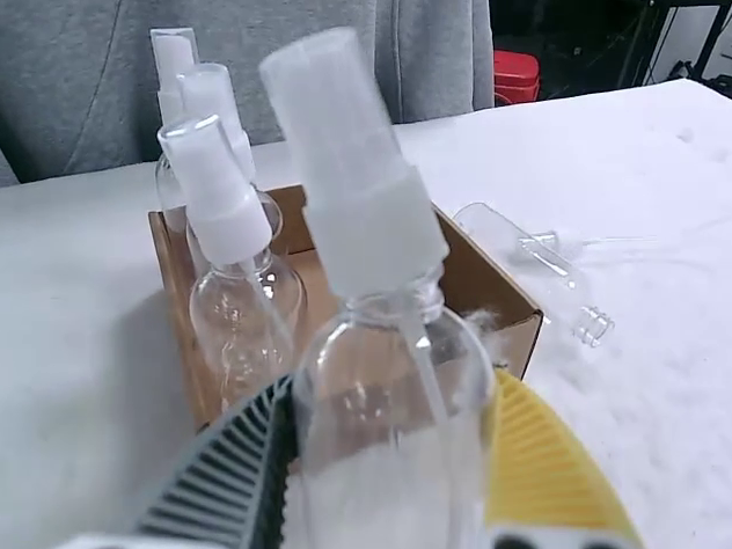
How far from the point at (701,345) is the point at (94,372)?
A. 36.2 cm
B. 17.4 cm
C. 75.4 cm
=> A.
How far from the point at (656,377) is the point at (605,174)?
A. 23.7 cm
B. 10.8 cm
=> A.
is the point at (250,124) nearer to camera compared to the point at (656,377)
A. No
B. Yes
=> A.
